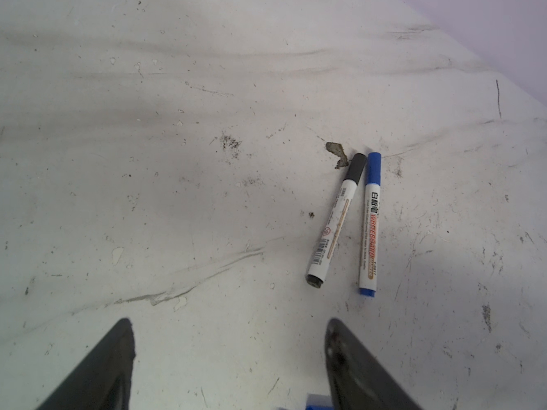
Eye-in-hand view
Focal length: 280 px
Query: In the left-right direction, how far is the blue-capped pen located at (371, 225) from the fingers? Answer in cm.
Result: 13.8 right
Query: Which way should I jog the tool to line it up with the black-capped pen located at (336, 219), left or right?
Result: right
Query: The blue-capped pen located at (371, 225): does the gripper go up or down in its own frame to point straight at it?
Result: down
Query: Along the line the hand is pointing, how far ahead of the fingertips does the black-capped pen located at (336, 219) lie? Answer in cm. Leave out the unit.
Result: 15.0
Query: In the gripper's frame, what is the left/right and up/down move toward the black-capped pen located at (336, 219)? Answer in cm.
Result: 9.8 right, 5.9 down
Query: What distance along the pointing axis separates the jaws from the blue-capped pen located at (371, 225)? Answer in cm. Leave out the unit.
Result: 15.9
